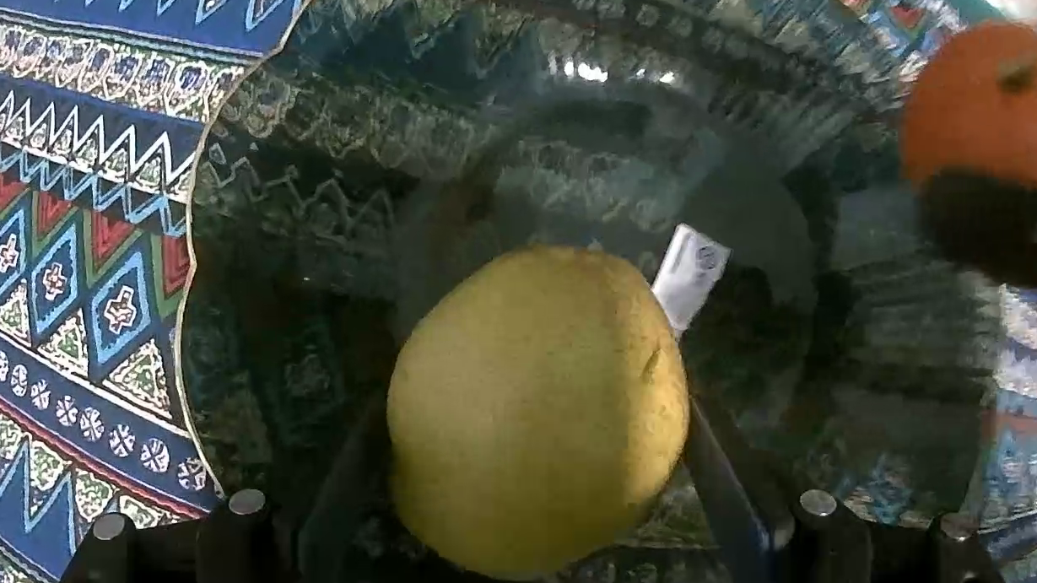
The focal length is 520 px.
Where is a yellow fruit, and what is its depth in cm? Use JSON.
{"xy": [540, 391], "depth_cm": 8.3}
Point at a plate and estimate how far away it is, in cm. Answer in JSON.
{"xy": [535, 72], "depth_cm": 17.8}
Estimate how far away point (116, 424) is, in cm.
12.3
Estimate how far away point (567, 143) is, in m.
0.171
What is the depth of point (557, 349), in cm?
8.6
